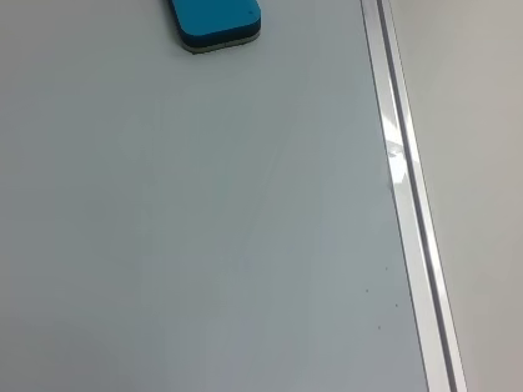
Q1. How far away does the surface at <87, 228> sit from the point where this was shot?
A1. 42.3 centimetres.

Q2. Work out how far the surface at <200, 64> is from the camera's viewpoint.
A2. 49.2 centimetres.

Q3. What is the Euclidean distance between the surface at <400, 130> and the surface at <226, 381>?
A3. 19.0 centimetres.

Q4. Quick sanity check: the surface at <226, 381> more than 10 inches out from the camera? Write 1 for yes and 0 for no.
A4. 1

